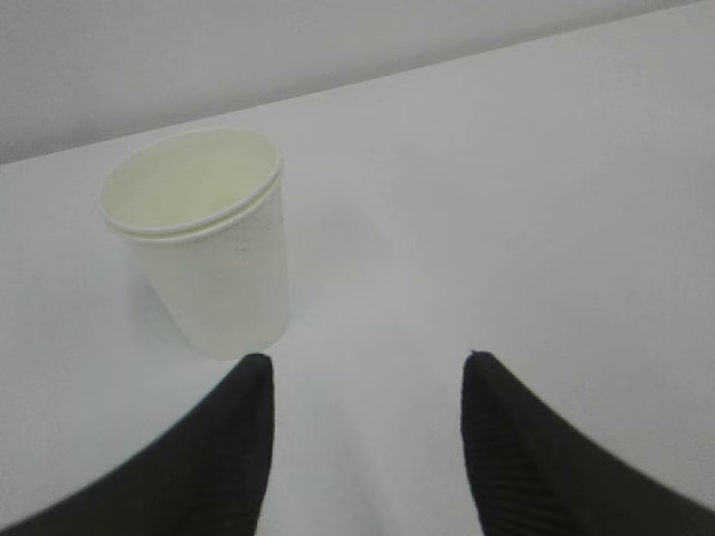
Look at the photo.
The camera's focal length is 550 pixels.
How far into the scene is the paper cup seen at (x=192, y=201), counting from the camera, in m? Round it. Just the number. 0.23
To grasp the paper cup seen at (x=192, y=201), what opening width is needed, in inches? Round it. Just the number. 2
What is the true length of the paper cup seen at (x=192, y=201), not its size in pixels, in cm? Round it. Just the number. 9
